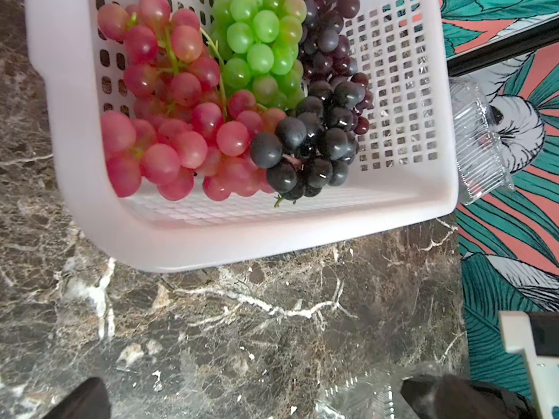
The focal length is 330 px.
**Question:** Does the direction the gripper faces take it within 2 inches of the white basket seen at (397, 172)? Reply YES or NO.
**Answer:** NO

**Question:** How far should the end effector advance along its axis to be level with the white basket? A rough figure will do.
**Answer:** 10 inches

